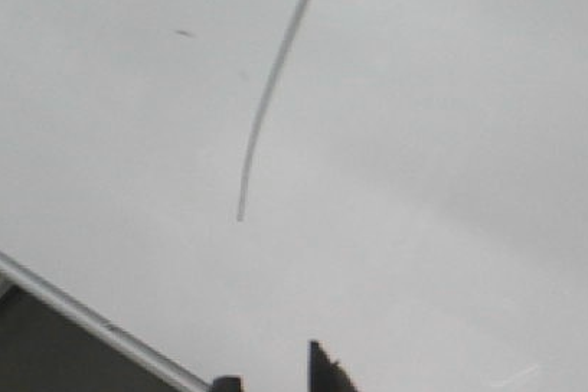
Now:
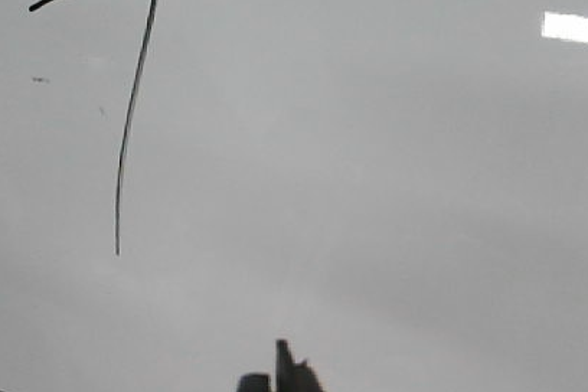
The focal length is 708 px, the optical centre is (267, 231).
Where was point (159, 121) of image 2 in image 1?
[302, 96]
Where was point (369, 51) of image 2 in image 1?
[549, 61]
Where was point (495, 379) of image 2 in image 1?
out of view
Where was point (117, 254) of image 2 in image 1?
[239, 220]
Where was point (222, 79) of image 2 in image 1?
[376, 64]
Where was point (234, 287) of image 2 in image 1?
[356, 280]
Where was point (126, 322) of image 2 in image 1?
[242, 290]
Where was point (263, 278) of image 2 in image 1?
[388, 278]
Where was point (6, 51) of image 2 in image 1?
out of view
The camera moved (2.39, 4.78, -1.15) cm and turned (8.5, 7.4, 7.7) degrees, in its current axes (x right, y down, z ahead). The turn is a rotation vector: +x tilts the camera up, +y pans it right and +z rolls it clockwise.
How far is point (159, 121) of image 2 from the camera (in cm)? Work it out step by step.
In image 1: (302, 96)
Lens distortion: small
With the camera's turn undone = (302, 96) rotated by (-8.5, -7.4, -7.7) degrees = (200, 205)
Disparity in y = 205 − 121 = 84 px
Pixels from centre = 205 − 231 = -26 px
Depth = (focal length × move down − pixels from centre × move ahead) ÷ disparity = (708 × 4.78 − (-26) × (-1.15)) ÷ 84 = (3384.24 − 29.9) ÷ 84 = 3354.34 ÷ 84 = 39.9 cm
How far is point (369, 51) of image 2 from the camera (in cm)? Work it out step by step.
In image 1: (549, 61)
Lens distortion: small
With the camera's turn undone = (549, 61) rotated by (-8.5, -7.4, -7.7) degrees = (425, 146)
Disparity in y = 146 − 51 = 95 px
Pixels from centre = 146 − 231 = -85 px
Depth = (focal length × move down − pixels from centre × move ahead) ÷ disparity = (708 × 4.78 − (-85) × (-1.15)) ÷ 95 = (3384.24 − 97.75) ÷ 95 = 3286.49 ÷ 95 = 34.6 cm
